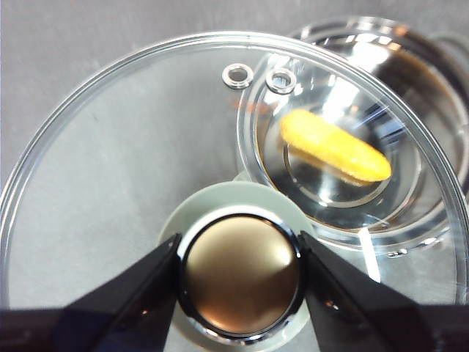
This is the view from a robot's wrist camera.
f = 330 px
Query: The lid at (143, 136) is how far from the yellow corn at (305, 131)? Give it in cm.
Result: about 24.1 centimeters
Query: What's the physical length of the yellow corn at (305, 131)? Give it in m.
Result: about 0.133 meters
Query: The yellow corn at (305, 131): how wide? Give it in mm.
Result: about 40 millimeters
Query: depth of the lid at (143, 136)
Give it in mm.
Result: about 485 millimeters
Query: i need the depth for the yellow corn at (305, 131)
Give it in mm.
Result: about 372 millimeters
